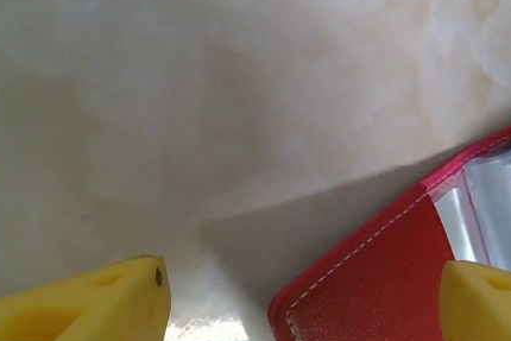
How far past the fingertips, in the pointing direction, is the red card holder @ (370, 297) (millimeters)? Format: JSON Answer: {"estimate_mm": 20}
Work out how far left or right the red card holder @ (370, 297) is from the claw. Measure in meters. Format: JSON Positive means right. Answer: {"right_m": 0.017}
